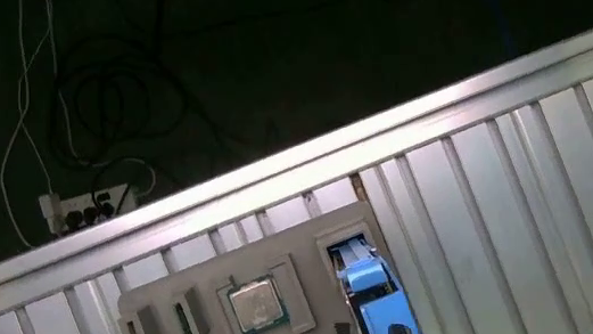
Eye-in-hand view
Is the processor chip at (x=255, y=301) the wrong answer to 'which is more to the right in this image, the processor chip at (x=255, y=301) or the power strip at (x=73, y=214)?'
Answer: No
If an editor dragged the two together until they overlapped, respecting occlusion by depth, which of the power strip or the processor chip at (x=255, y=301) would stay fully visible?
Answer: The processor chip
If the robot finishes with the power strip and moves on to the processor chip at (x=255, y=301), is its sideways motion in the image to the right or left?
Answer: Right
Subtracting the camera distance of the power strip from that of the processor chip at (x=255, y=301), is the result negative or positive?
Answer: Negative
